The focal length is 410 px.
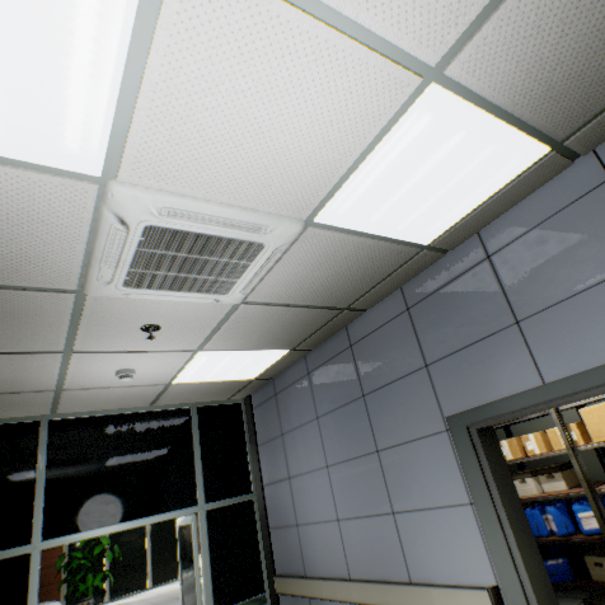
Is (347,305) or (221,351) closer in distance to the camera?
(347,305)

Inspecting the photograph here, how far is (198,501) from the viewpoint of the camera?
500 cm

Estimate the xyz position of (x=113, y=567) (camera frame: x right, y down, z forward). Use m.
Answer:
(-6.61, 9.38, 15.06)

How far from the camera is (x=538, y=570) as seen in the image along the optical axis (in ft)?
7.84

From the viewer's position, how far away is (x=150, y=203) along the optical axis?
1894mm

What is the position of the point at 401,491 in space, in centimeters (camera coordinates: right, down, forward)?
(80, 152, 324)

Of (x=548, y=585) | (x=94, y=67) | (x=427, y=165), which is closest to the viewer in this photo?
(x=94, y=67)

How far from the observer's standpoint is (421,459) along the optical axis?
3.08 m

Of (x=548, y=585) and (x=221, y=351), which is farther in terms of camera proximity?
(x=221, y=351)

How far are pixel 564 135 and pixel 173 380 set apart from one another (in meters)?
4.09

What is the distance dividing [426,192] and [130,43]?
156cm

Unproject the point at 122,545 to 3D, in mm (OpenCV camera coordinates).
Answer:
(-6476, 8861, 15450)

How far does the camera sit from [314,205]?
2174mm

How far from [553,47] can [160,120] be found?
1554mm

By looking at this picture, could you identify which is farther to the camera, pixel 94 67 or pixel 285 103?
pixel 285 103

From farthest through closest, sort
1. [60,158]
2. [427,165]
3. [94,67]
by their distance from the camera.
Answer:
1. [427,165]
2. [60,158]
3. [94,67]

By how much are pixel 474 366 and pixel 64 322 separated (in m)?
2.79

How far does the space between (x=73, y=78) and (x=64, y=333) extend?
82.7 inches

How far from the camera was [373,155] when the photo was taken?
1.91 metres

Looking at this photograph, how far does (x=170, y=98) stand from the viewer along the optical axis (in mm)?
1483

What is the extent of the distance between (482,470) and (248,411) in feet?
12.0

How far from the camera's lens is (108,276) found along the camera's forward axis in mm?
2343

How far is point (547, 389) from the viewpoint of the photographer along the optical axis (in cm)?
227
